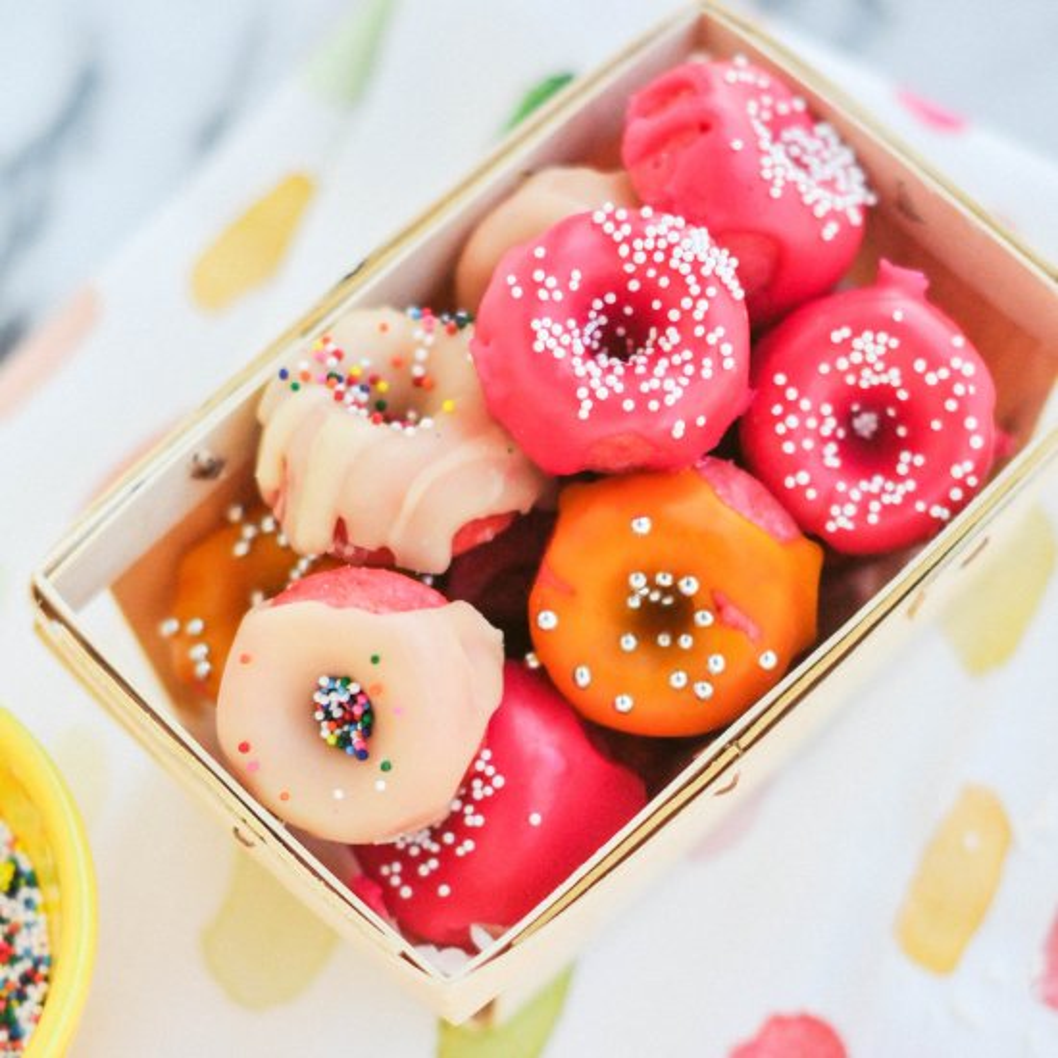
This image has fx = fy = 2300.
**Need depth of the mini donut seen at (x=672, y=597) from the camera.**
0.428 meters

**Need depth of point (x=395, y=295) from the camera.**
0.456 meters

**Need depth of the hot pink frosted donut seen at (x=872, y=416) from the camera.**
0.440 meters

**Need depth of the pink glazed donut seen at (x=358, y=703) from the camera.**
0.417 meters

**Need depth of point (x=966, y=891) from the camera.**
0.470 meters

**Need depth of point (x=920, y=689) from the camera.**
0.484 meters

